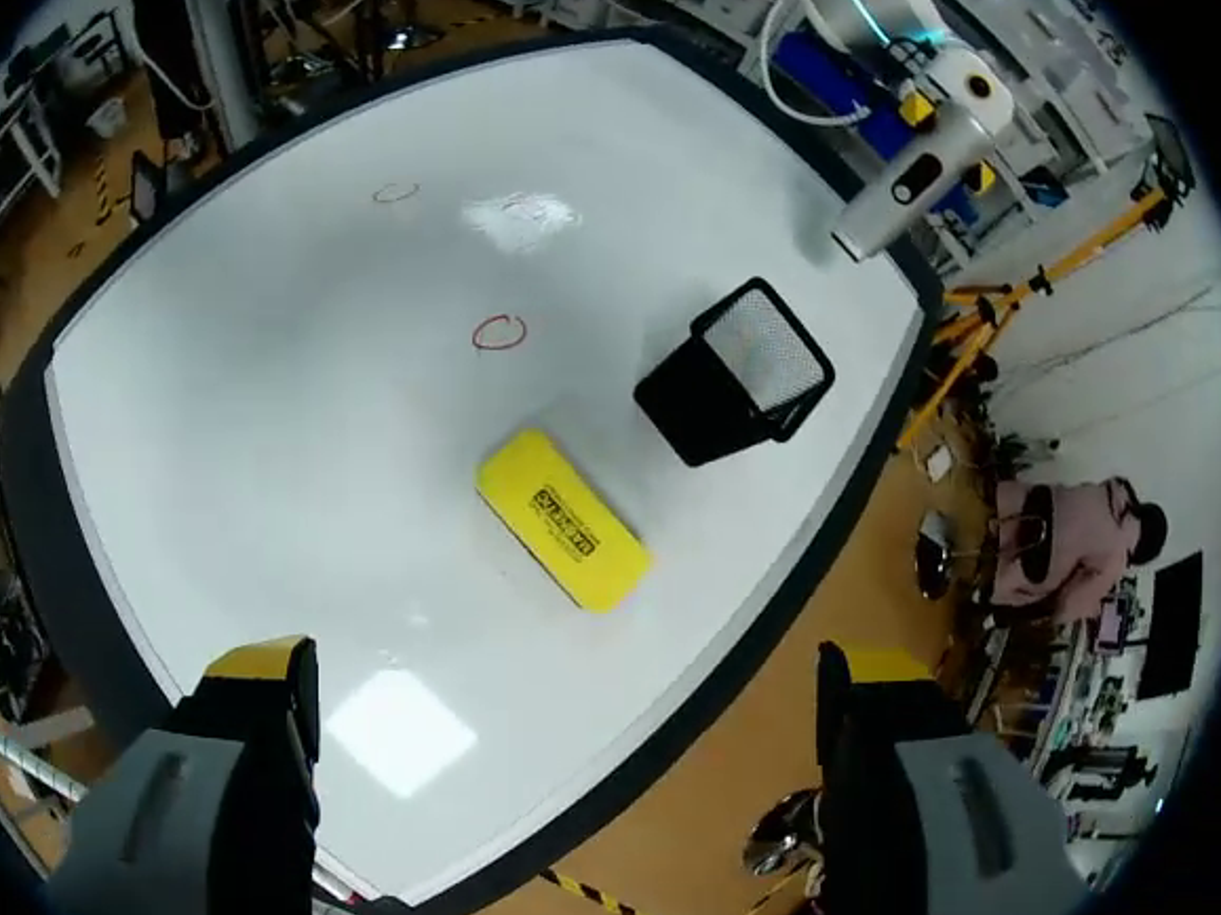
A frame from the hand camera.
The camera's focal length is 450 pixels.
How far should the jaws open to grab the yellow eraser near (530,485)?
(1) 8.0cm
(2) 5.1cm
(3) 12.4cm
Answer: 2
